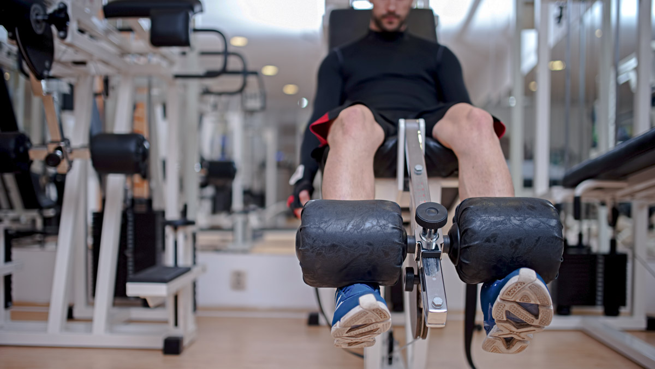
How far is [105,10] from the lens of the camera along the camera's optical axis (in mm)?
1428

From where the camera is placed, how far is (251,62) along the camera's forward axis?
14.3ft

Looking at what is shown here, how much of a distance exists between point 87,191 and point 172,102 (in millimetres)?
486

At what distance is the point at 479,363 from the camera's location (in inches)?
56.1

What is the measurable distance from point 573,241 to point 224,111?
9.87ft

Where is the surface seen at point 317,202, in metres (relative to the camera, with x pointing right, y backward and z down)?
(-0.02, -0.72, 0.03)

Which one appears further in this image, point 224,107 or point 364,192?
point 224,107

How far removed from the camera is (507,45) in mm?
4227

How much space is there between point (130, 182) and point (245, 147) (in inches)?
76.3

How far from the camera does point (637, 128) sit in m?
1.76

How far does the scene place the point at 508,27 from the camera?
393cm

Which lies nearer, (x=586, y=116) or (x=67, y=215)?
(x=67, y=215)

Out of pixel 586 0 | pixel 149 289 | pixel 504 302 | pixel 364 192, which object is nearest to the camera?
pixel 504 302

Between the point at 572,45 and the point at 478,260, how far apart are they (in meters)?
3.73

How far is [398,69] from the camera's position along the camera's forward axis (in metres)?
1.34

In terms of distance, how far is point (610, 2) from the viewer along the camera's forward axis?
2.10 meters

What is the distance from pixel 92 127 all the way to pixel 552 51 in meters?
3.72

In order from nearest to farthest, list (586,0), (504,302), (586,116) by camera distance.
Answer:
1. (504,302)
2. (586,0)
3. (586,116)

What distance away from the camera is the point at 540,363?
142 cm

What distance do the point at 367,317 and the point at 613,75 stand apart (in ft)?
7.00

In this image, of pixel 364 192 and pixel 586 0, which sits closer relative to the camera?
pixel 364 192

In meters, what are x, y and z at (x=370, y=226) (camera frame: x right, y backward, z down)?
(0.07, -0.68, 0.06)

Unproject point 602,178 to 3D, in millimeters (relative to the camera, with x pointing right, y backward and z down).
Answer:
(907, -1483, -20)
